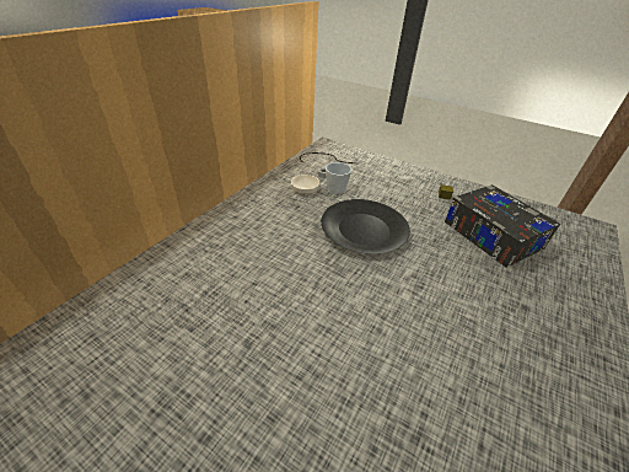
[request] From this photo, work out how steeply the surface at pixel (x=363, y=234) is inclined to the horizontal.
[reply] ~0 deg
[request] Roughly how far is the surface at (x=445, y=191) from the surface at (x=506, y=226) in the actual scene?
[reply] ~29.0 cm
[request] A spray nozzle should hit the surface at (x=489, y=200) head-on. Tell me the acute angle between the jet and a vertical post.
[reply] ~0 deg
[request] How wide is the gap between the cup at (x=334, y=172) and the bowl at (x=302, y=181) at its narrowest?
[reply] ~2.4 cm
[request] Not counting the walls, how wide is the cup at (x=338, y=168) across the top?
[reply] ~8.3 cm
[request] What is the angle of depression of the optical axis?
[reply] ~40 deg
